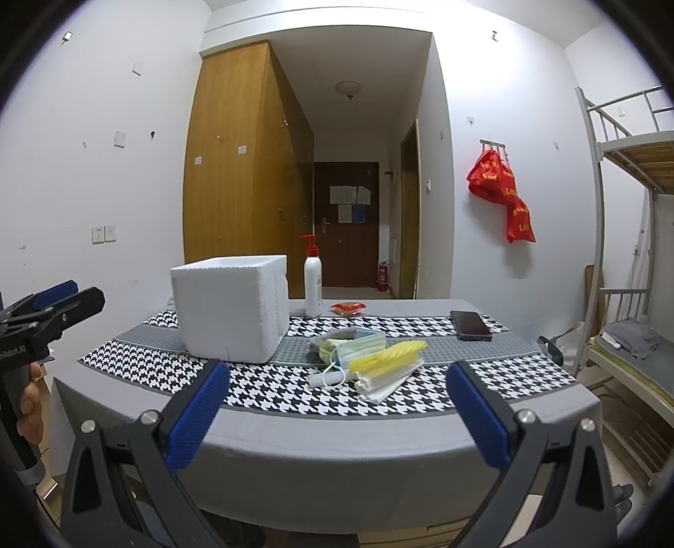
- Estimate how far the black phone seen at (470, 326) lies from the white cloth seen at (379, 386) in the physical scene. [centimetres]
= 31
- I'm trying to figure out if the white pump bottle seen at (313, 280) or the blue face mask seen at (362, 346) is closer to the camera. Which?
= blue face mask
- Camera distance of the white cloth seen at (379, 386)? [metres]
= 0.33
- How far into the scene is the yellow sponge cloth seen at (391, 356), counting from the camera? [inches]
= 13
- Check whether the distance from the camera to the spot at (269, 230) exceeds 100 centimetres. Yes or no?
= yes
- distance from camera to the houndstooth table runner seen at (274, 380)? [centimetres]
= 36
